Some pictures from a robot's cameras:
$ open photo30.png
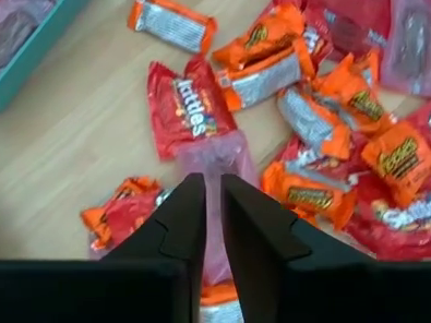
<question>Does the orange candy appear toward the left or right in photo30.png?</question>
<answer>Right.</answer>
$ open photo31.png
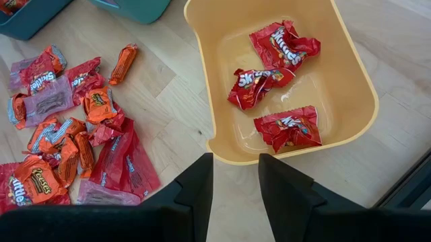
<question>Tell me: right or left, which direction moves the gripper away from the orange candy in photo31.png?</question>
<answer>Right.</answer>
